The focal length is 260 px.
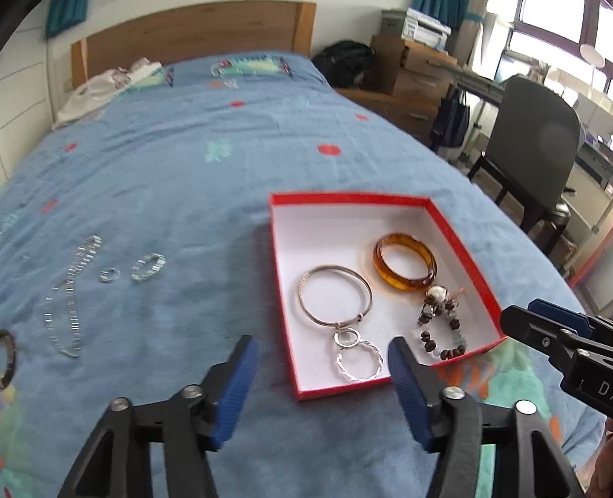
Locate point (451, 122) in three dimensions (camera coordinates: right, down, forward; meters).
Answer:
(0.886, -0.819, 1.323)

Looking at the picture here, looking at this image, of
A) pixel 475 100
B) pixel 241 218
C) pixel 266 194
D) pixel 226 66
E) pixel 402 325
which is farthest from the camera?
pixel 475 100

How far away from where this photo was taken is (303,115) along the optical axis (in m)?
0.599

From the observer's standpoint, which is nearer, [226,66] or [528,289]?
[528,289]

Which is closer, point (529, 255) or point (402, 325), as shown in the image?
point (402, 325)

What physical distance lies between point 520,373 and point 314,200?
0.977 ft

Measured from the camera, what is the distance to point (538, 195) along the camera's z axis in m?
0.682

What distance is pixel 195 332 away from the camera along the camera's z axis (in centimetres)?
19.3

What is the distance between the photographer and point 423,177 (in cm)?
41.7

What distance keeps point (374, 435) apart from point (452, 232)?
231 mm

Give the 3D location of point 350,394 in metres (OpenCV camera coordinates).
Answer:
(0.032, 0.107, 0.171)

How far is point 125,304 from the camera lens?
20.4 cm

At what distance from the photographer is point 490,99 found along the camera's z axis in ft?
3.051

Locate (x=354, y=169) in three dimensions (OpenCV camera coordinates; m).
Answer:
(0.077, -0.131, 0.410)

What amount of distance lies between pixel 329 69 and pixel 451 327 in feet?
5.141

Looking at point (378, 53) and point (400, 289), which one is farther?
point (378, 53)

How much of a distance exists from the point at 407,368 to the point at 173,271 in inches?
8.90

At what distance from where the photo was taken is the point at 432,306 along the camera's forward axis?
222 millimetres

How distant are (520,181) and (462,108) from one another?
0.839m

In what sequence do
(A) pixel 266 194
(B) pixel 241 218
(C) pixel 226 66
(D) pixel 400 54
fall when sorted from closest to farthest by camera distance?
1. (B) pixel 241 218
2. (A) pixel 266 194
3. (C) pixel 226 66
4. (D) pixel 400 54

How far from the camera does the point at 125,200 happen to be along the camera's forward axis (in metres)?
0.309

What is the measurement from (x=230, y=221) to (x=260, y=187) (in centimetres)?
7.9

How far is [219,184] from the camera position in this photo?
13.59 inches
